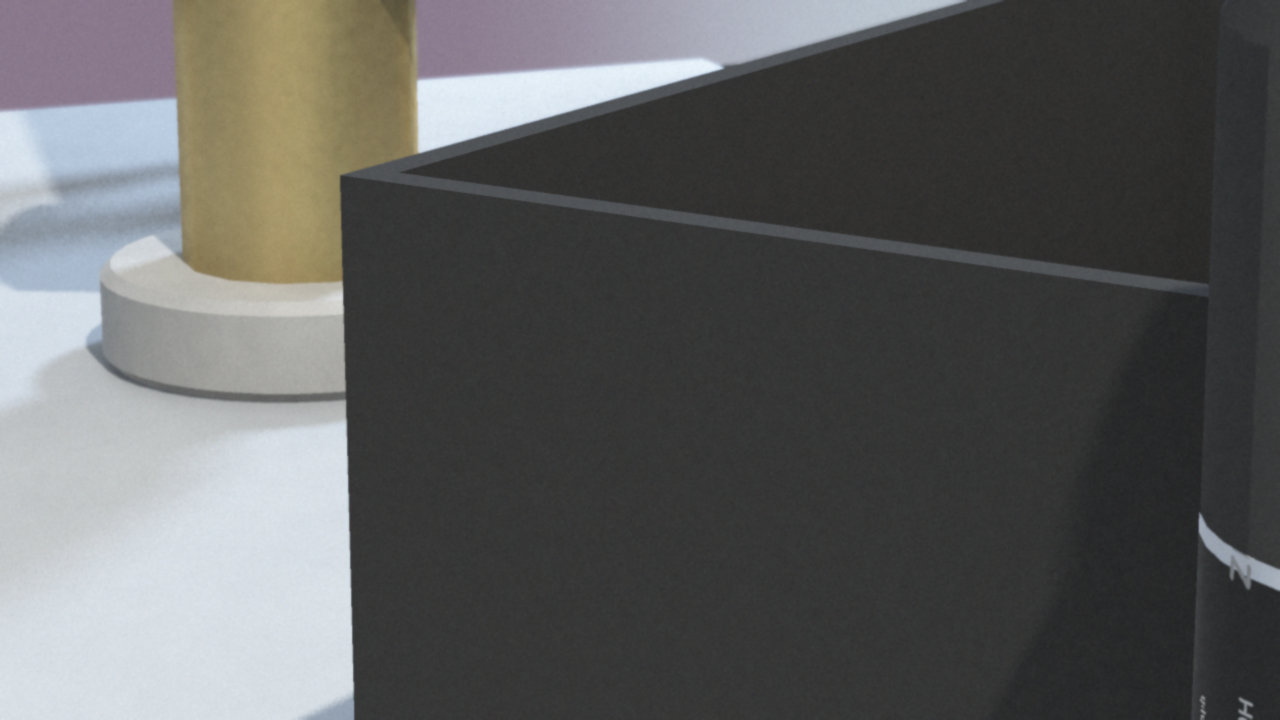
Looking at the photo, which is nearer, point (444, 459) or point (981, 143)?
point (444, 459)

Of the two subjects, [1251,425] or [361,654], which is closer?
[1251,425]

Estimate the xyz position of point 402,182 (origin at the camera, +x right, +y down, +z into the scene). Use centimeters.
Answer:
(-4.8, -3.6, 71.0)

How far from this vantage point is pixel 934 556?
657 millimetres

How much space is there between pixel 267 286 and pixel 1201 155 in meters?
0.34

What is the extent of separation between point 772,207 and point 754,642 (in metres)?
0.19

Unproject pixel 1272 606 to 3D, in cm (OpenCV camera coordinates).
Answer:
(9.4, 3.7, 51.6)

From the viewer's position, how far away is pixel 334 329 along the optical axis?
46.25 inches

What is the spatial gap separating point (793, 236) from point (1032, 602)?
3.25 inches

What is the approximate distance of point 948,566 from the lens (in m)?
0.66

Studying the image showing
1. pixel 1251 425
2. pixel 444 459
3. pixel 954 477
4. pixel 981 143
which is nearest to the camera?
pixel 1251 425

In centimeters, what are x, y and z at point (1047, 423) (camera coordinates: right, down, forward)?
(7.5, 1.2, 63.7)

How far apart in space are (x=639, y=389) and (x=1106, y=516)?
0.336 feet

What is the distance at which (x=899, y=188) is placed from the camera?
901 millimetres

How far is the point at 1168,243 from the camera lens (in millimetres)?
1046

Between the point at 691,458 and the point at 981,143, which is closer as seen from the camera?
the point at 691,458

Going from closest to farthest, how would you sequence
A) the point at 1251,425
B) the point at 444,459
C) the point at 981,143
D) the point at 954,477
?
the point at 1251,425 → the point at 954,477 → the point at 444,459 → the point at 981,143

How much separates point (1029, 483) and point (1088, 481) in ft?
0.04

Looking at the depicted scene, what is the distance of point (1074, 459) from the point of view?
636 mm

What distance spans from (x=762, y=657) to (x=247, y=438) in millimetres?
482

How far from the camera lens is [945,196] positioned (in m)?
0.92

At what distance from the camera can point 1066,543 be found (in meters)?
0.64

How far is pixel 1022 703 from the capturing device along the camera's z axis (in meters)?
0.65
